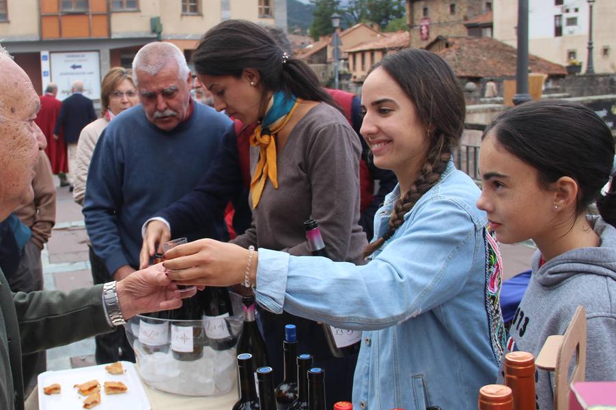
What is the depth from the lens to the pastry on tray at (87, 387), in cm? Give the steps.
Edge pixels: (77, 391), (100, 384)
Physical size parallel to the image plane ~ 8.8 cm
Size in pixels = sqrt((100 - 77)**2 + (391 - 384)**2) = 24 px
Focal length ~ 670 px
Depth = focal length * physical size / size in pixels = 670 * 8.8 / 24 = 245.7 cm
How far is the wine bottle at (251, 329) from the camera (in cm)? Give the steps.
Edge pixels: (244, 297), (255, 371)
Physical size parallel to the image plane ~ 26.4 cm
Size in pixels = sqrt((255 - 244)**2 + (371 - 297)**2) = 75 px
Depth = focal length * physical size / size in pixels = 670 * 26.4 / 75 = 235.8 cm
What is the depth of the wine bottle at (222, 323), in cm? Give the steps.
Edge pixels: (213, 287), (222, 351)
Physical size parallel to the image plane ~ 22.5 cm
Size in pixels = sqrt((222 - 213)**2 + (351 - 287)**2) = 65 px
Depth = focal length * physical size / size in pixels = 670 * 22.5 / 65 = 231.9 cm
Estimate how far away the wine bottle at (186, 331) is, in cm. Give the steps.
Edge pixels: (186, 298), (186, 361)
Physical size parallel to the image plane ~ 22.1 cm
Size in pixels = 361 - 298 = 63 px
Depth = focal length * physical size / size in pixels = 670 * 22.1 / 63 = 235.0 cm
